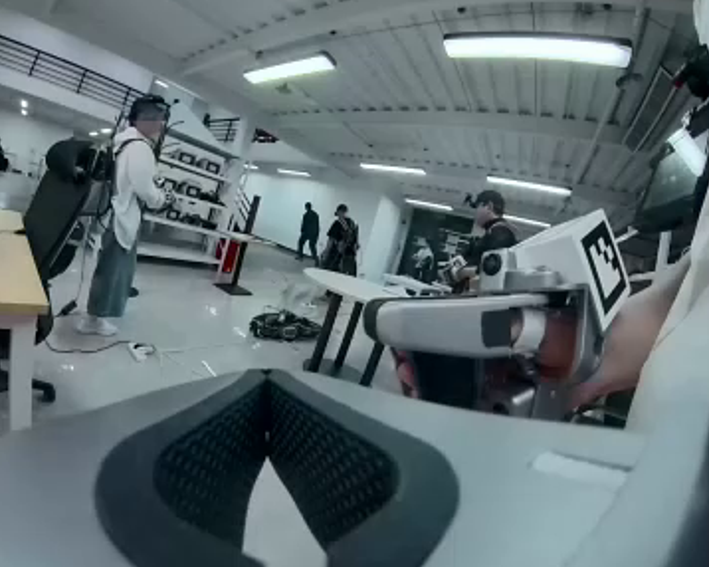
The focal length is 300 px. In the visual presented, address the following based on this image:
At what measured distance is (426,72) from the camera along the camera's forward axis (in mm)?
2627

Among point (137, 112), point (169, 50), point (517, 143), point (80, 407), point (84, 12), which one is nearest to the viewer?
point (80, 407)

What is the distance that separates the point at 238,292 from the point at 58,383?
107.58 inches

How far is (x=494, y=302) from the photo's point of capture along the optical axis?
0.164 m

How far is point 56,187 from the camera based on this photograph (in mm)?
693

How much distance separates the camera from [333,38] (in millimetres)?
2275

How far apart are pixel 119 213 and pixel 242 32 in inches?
96.96

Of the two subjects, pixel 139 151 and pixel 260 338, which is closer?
pixel 139 151

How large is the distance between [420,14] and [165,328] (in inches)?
126.00

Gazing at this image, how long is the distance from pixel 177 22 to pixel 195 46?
490 mm

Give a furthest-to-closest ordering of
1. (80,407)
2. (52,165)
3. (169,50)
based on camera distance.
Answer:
1. (169,50)
2. (80,407)
3. (52,165)

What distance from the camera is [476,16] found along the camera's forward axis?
5.674 feet

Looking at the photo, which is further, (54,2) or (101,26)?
(101,26)

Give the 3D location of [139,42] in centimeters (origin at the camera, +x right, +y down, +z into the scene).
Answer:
(-258.2, -307.7, 234.3)

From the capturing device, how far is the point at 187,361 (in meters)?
1.757

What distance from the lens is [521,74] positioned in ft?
7.487

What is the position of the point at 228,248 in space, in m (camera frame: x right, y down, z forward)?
(-1.903, -0.499, 4.269)

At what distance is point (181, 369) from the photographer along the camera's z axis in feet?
5.392

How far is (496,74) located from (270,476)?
3.427 metres

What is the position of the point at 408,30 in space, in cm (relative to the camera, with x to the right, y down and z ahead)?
(59.9, -204.7, 203.3)

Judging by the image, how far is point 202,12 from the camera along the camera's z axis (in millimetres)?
1902

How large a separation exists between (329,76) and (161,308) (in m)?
3.186

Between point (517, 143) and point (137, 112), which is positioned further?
point (517, 143)
